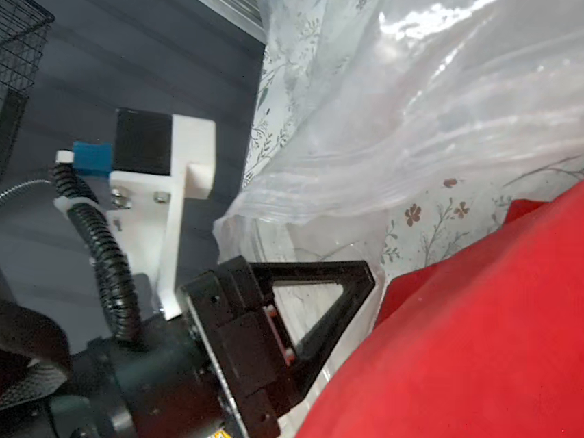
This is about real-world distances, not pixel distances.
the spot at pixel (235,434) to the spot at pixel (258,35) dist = 26 inches
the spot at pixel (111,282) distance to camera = 7 inches
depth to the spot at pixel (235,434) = 7 inches
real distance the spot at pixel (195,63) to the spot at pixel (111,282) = 21 inches
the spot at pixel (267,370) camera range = 7 inches
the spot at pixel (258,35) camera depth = 29 inches
